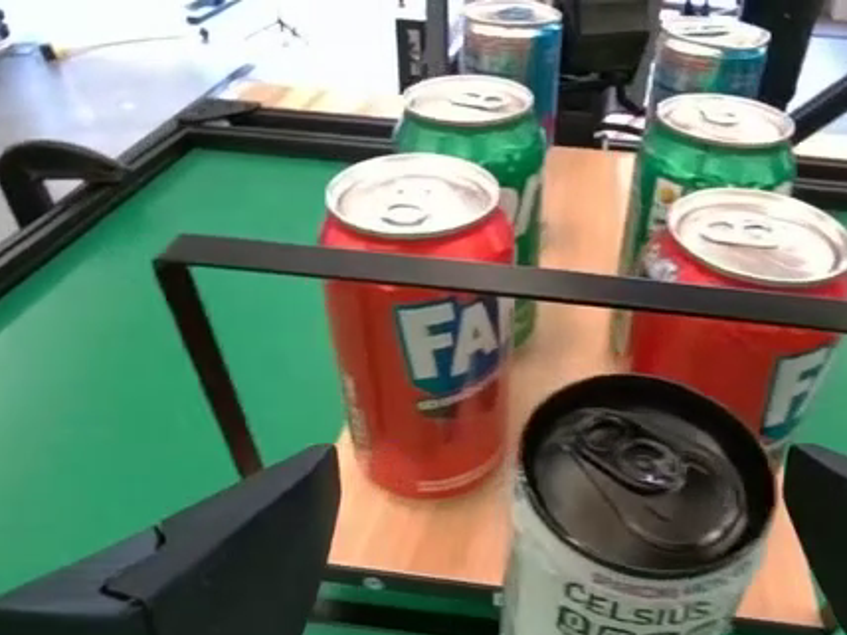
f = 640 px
Query: Taking image rows numbered from the bottom, is the row of the red-sided can at column 422, row 339 minus the row of the white-and-blue beverage can at column 509, row 56 negative or positive?
Result: negative
Query: Which is nearer to bumping into the top border of the picture: the white-and-blue beverage can at column 509, row 56 or the red-sided can at column 422, row 339?
Result: the white-and-blue beverage can
